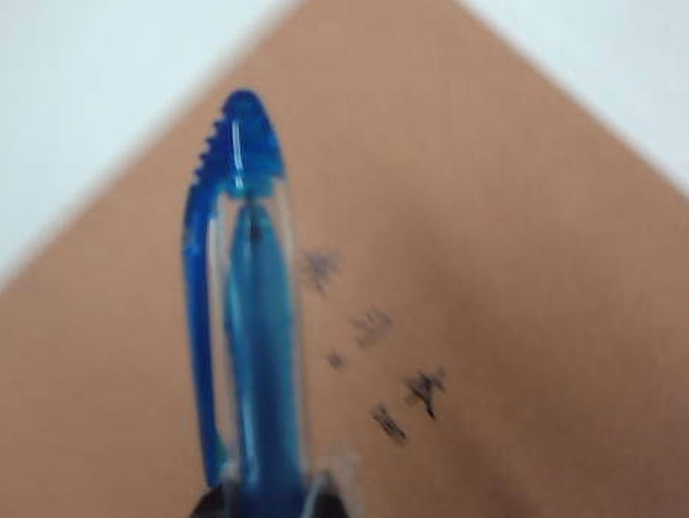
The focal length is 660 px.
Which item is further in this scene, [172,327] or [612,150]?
[172,327]

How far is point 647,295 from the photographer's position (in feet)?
0.559

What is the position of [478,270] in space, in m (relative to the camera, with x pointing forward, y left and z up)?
(0.181, -0.036, -0.003)

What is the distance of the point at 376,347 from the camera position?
0.185 m

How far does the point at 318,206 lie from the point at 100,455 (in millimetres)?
99

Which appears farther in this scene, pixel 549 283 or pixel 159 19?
pixel 159 19

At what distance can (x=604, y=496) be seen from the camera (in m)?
0.167

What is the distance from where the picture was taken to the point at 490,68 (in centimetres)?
18.9

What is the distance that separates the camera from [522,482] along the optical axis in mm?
172

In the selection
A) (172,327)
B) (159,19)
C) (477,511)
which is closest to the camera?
(477,511)

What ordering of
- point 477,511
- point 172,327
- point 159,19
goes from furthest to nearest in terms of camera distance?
point 159,19 > point 172,327 > point 477,511

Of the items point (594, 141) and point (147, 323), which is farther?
point (147, 323)

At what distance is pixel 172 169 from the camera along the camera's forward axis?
0.210 m

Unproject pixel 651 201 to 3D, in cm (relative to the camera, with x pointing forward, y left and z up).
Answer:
(17.3, -7.9, 1.5)

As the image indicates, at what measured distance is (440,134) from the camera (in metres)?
0.189

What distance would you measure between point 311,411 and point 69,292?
3.49 inches

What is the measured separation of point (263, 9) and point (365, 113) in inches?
2.09

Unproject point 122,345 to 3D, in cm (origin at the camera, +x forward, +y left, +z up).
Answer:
(20.4, 6.8, -2.6)

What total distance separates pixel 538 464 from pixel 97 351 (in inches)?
5.19

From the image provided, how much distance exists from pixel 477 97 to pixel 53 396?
157mm

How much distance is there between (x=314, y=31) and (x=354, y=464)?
0.129 m

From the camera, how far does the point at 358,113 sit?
0.197m

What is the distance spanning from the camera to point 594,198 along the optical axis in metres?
0.177
